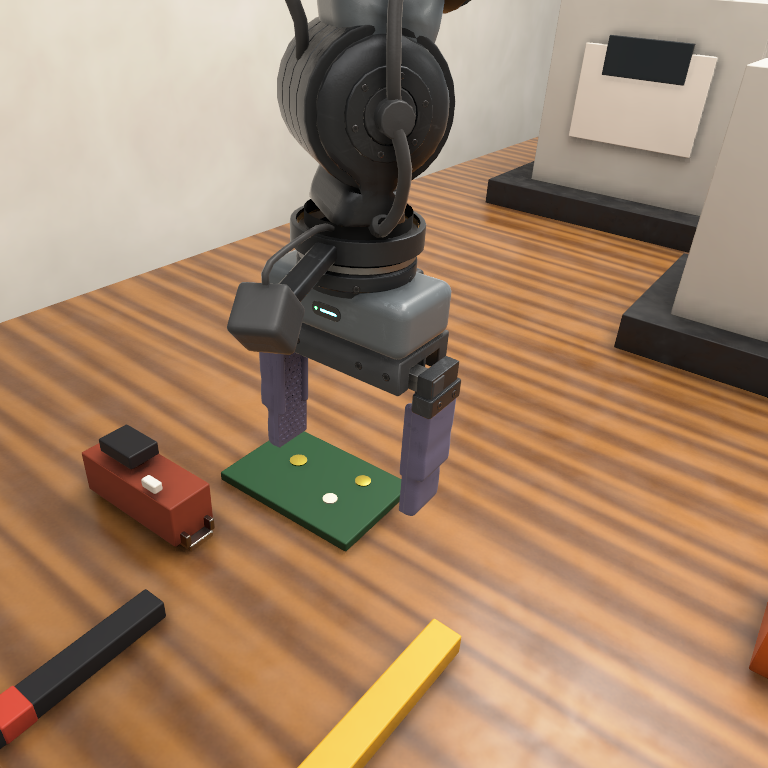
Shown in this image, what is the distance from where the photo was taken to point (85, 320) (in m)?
1.078

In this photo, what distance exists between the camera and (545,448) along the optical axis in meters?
0.855

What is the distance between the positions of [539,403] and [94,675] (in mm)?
631

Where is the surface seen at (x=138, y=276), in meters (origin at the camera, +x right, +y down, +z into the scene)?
(-0.445, -0.195, 1.233)

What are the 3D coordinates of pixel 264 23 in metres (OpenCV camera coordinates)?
(-0.313, -0.943, 1.781)

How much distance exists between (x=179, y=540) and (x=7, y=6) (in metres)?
1.167

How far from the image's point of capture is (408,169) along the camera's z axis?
11.44 inches

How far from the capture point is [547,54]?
3208 mm

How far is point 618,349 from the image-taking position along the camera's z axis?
109.2 centimetres

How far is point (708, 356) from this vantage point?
1.014 m

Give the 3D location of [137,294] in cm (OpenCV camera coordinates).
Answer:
(-42.3, -15.4, 116.9)

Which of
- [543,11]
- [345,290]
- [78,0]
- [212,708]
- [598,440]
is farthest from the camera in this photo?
[543,11]

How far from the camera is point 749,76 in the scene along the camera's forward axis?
88.6 cm

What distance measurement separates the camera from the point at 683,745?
1.748ft

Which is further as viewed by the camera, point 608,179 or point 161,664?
point 608,179

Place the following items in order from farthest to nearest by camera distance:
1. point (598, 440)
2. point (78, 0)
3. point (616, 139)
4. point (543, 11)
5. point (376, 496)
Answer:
point (543, 11) > point (616, 139) > point (78, 0) > point (598, 440) > point (376, 496)

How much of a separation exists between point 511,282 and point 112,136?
3.157 feet

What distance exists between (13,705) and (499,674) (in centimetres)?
38.1

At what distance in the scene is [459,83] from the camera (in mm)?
2662

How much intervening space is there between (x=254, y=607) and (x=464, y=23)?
250.7cm

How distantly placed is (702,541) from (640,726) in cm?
25.2

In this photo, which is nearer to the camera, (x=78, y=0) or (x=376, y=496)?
(x=376, y=496)

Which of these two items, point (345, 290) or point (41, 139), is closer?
point (345, 290)
